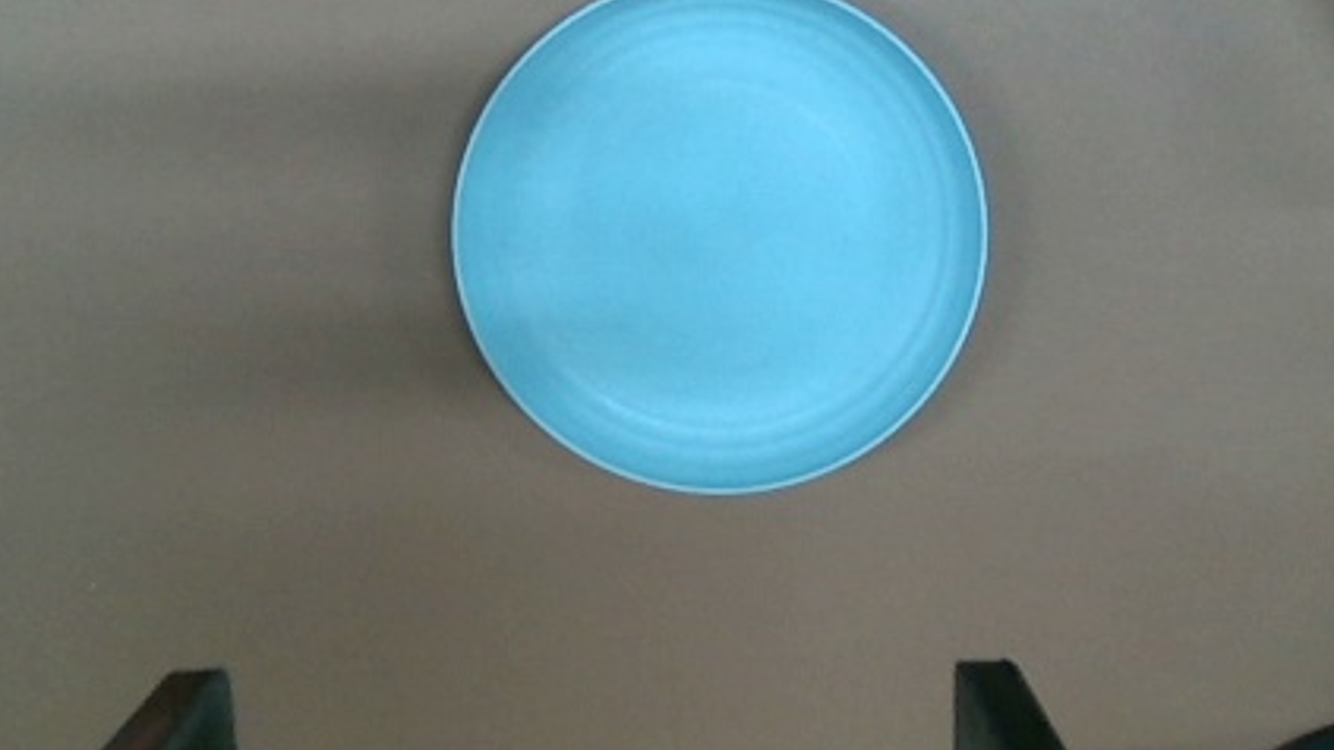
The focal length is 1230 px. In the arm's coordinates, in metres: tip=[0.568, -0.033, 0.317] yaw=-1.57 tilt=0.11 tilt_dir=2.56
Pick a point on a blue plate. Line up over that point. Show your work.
Blue plate: pixel (720, 231)
Spot straight below the gripper: (691, 220)
Error right in the image: about 0.011 m
Error up in the image: about -0.004 m
Image right, in the arm's axes = (cos(yaw), sin(yaw)) = (cos(-1.57), sin(-1.57)) = (0.001, -1.000)
Image up, in the arm's axes = (-sin(yaw), cos(yaw)) = (1.000, 0.001)
Move = error right * image right + error up * image up = 0.011 * (0.001, -1.000) + (-0.004) * (1.000, 0.001) = (-0.004, -0.011) m
Goal = tip + move = (0.568, -0.033) + (-0.004, -0.011) = (0.564, -0.044) m
Distance to move = sqrt((-0.004)^2 + (-0.011)^2) = 0.012 m
Already lined up (within 0.02 m)? 0.012 < 0.02, so yes
